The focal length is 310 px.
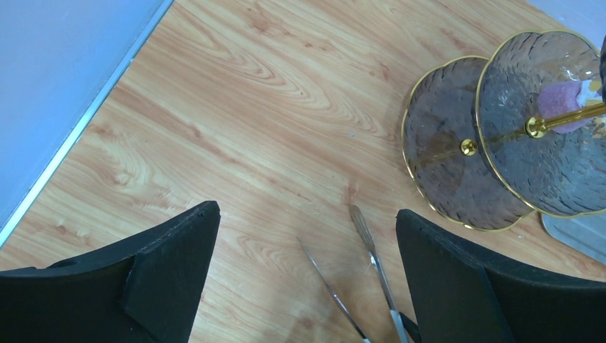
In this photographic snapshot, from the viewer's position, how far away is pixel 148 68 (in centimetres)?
38.2

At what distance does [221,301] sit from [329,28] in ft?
1.262

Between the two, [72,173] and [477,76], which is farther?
[477,76]

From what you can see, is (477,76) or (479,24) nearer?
(477,76)

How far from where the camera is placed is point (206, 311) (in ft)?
1.193

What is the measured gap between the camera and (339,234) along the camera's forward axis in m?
0.401

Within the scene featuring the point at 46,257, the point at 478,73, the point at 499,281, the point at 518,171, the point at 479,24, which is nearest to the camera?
the point at 499,281

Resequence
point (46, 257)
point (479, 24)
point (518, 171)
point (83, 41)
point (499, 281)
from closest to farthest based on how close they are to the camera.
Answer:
point (499, 281) < point (518, 171) < point (46, 257) < point (83, 41) < point (479, 24)

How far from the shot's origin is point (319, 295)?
0.388m

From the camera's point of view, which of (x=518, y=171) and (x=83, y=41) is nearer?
(x=518, y=171)

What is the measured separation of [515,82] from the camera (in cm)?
33.6

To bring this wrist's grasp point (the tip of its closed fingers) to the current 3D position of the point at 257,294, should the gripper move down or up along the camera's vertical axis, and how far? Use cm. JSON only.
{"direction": "down", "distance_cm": 12.8}

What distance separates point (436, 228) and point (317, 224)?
291 millimetres

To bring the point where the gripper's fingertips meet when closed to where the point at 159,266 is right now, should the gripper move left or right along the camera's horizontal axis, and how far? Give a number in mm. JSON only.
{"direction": "left", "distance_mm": 44}

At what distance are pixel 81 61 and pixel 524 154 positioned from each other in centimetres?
51.7

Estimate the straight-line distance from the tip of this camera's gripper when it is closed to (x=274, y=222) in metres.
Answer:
0.246

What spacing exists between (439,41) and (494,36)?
3.80 inches

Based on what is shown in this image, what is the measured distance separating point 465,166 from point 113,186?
462 mm

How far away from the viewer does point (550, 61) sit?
0.329 metres

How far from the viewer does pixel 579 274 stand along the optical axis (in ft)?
1.493

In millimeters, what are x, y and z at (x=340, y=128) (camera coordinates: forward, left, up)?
(416, -43, 61)

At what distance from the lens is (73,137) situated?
36.0 centimetres

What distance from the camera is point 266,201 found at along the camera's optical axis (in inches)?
15.33

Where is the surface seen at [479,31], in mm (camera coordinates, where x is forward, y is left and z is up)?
(471, -265, 222)

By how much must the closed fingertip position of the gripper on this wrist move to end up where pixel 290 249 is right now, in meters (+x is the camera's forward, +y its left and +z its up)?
(0.239, 0.022, -0.075)

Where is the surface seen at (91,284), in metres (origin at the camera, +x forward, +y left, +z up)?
(0.063, 0.045, -0.023)

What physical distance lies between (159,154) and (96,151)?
72mm
